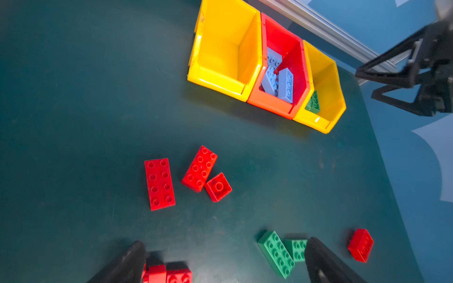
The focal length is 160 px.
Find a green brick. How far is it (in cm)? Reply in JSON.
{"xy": [272, 248], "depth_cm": 26.0}
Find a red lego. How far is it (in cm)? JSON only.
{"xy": [161, 193], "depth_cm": 21.5}
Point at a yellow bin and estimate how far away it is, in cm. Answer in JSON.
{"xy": [225, 61], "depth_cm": 35.4}
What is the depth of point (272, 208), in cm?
30.3
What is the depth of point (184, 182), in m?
0.239
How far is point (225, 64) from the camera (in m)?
0.351
